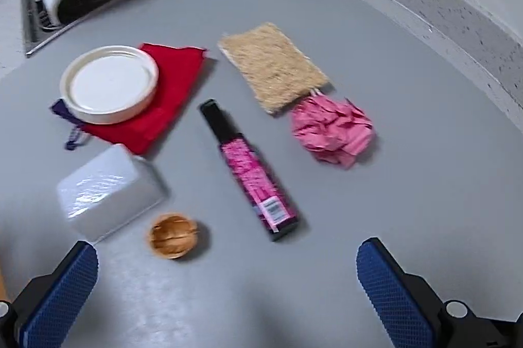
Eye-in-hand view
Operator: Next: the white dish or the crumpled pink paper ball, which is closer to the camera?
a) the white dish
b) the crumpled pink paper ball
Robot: b)
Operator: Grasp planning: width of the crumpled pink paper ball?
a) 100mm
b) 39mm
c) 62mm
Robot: c)
